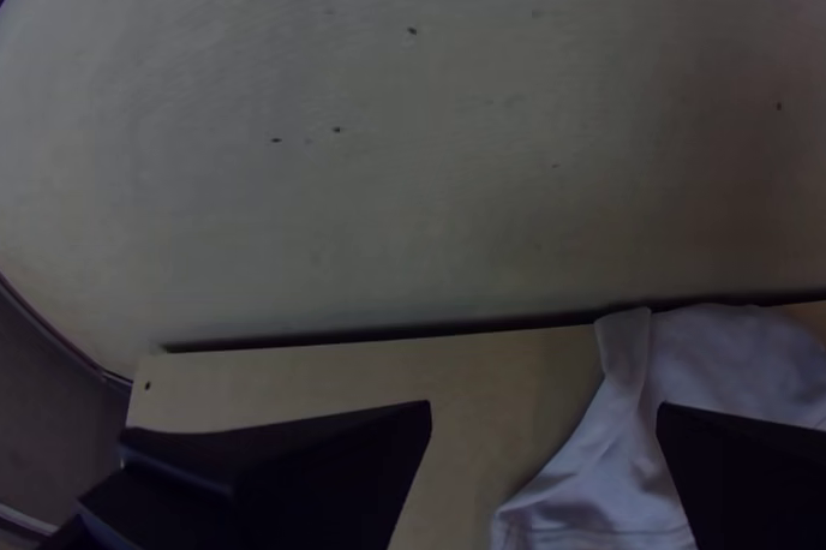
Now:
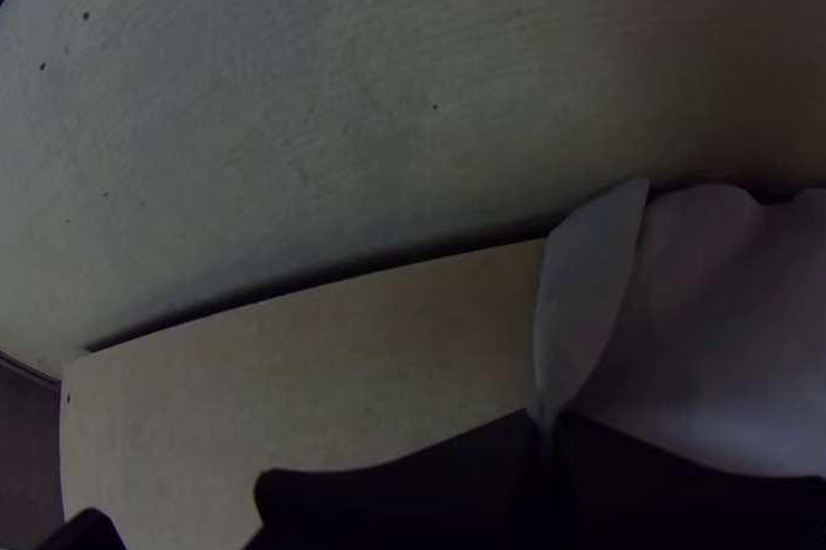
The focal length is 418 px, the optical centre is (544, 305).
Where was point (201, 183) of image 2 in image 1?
[377, 258]
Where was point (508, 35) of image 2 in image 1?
[588, 221]
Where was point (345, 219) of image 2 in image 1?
[462, 298]
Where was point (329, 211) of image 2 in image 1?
[455, 293]
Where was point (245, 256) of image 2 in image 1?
[380, 309]
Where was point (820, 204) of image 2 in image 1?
[748, 313]
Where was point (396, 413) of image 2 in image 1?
[497, 416]
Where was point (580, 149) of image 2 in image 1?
[609, 277]
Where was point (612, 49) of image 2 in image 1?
[637, 231]
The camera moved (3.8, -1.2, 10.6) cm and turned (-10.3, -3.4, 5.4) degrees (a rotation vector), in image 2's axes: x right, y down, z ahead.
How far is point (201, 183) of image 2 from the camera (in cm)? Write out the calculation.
Match in image 1: (377, 258)
Lens distortion: too large to triangulate
Estimated depth ≈ 10.2 cm
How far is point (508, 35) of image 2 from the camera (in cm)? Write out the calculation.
Match in image 1: (588, 221)
Lens distortion: too large to triangulate
Estimated depth ≈ 9.1 cm
